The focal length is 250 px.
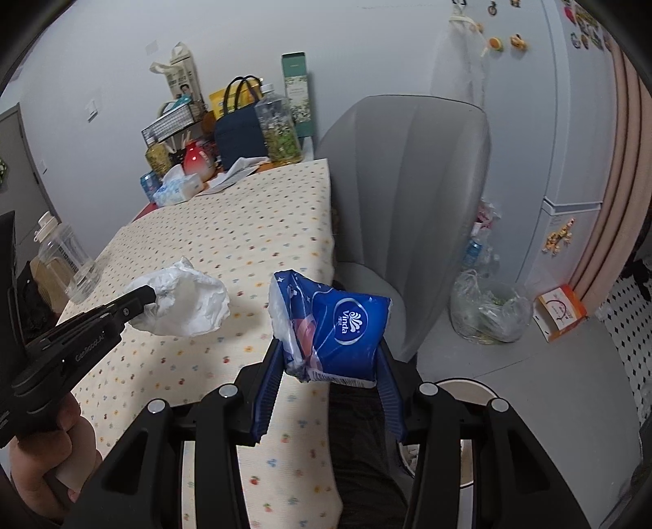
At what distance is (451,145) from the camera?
0.330m

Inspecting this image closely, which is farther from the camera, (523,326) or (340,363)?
(523,326)

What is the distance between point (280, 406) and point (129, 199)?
140.1 centimetres

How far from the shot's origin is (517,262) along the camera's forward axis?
2.653ft

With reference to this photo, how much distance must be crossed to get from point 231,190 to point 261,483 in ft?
1.875

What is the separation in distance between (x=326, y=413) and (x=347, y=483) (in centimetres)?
10.4

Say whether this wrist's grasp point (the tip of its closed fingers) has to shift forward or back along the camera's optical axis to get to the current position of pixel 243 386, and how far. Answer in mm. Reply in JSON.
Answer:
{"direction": "back", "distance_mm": 50}

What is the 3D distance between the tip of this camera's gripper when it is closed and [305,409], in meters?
0.089

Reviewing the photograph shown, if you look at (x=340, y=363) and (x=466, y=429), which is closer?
(x=466, y=429)

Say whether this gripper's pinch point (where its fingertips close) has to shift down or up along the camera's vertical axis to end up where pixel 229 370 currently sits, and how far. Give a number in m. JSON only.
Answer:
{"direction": "down", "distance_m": 0.049}

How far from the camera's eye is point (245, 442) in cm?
6.3

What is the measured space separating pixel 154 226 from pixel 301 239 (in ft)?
1.519

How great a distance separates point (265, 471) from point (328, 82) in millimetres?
1093

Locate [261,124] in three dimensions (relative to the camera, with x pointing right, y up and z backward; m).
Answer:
(-0.160, 0.389, -0.527)

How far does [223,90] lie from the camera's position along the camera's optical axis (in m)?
0.622

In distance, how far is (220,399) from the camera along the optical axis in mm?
69

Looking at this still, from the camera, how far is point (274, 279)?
0.133m

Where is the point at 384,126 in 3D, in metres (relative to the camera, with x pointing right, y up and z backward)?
(0.134, 0.348, -0.482)

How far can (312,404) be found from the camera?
0.191m

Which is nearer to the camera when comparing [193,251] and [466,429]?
[466,429]

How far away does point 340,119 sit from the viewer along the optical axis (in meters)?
0.551

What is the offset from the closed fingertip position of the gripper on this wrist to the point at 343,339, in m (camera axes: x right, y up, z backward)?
(0.007, 0.008, 0.015)

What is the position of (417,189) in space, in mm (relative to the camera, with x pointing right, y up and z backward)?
(181, 178, -448)

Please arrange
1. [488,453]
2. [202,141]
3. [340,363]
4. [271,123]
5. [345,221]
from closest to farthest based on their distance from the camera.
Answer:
[488,453] → [340,363] → [271,123] → [345,221] → [202,141]

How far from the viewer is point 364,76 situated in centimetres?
72.9

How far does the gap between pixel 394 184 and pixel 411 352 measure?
375mm

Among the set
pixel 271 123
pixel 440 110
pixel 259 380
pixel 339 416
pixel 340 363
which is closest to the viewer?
pixel 259 380
